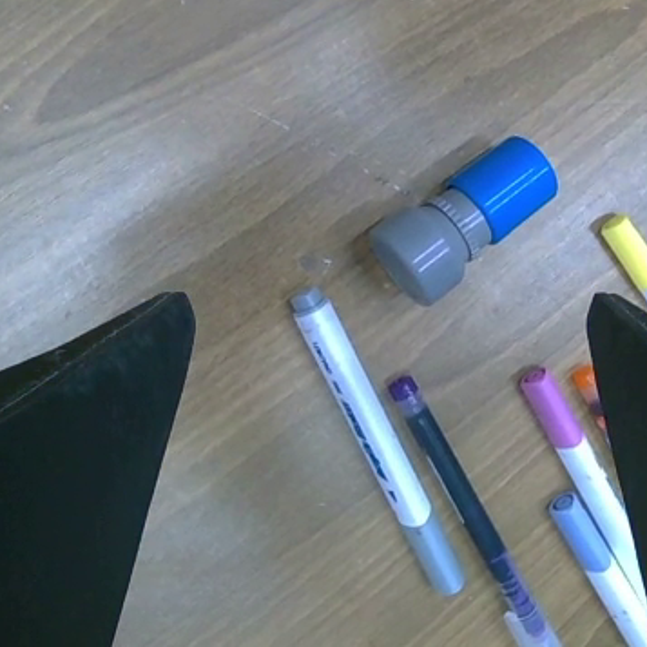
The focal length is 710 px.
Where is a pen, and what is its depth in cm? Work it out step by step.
Position in the image: (318, 321)
Endpoints: (303, 293), (456, 591)
Apparent size = sqrt((456 - 303)**2 + (591 - 293)**2) = 335 px
True size ~ 12.2 cm
Depth = focal length * true size / apparent size = 710 * 12.2 / 335 = 25.9 cm
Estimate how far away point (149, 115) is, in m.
0.234
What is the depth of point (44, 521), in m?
0.093
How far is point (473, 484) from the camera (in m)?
0.267
